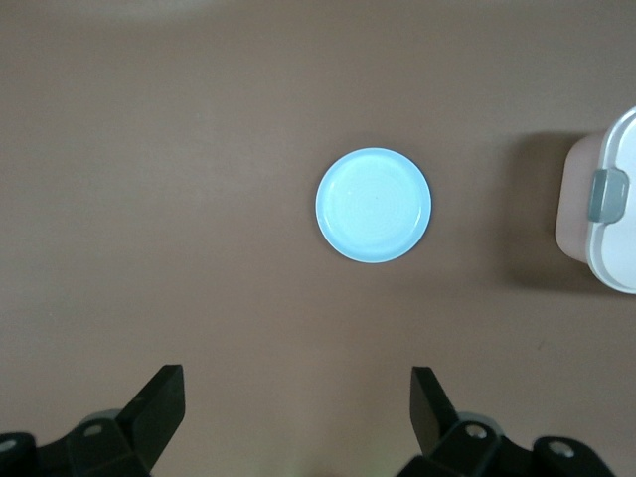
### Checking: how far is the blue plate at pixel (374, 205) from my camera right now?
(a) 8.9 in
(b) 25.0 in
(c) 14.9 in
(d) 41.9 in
(b) 25.0 in

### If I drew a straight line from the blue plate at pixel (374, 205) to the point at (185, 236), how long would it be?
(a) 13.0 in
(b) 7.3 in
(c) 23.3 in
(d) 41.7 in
(a) 13.0 in

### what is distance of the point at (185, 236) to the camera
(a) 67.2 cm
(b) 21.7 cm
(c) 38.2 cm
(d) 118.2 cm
(a) 67.2 cm

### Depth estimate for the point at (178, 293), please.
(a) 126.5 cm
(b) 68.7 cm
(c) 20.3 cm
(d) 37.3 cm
(b) 68.7 cm

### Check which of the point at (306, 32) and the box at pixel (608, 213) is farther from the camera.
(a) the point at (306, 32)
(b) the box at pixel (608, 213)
(a) the point at (306, 32)

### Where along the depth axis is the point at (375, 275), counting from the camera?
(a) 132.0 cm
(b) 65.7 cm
(b) 65.7 cm

